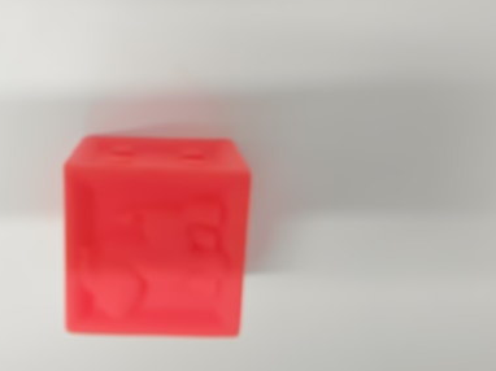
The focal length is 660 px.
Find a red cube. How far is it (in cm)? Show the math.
Pixel: (156, 206)
Endpoints: (66, 233), (244, 237)
Size in the image = √((244 − 66)² + (237 − 233)²) = 178 px
Real size ≈ 5.2 cm
Depth = focal length × real size ÷ size in the image = 660 × 5.2 ÷ 178 = 19.3 cm
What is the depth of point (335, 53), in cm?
22.6
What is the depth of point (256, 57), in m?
0.227
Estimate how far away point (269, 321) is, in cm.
25.6
